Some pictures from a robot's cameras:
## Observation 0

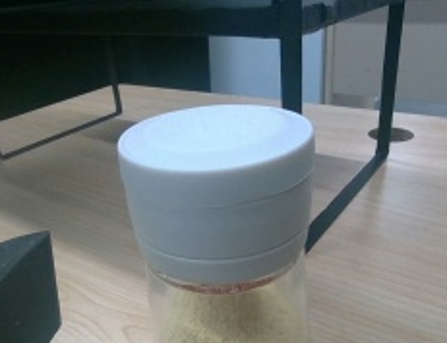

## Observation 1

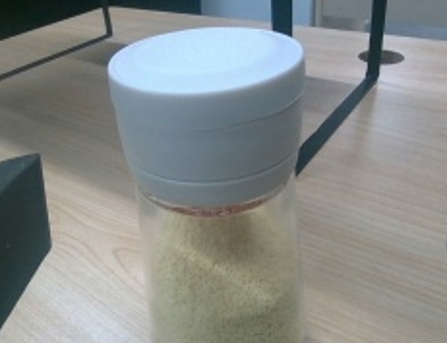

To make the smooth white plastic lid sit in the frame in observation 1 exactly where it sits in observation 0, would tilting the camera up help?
Yes.
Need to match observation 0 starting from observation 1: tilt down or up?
Up.
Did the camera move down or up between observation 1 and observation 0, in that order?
Up.
